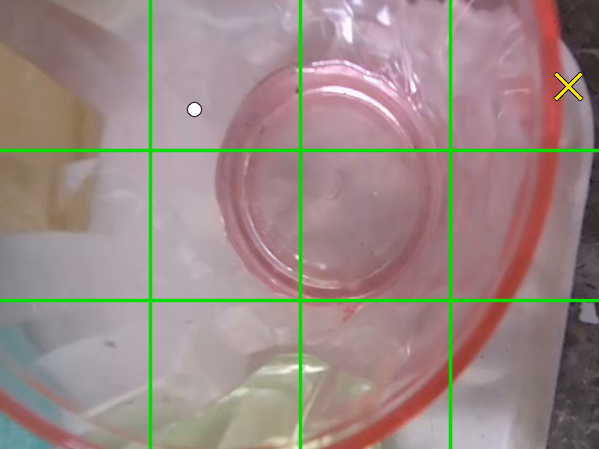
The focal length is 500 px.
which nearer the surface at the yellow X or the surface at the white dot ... The surface at the yellow X
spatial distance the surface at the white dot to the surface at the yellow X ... 4.1 inches
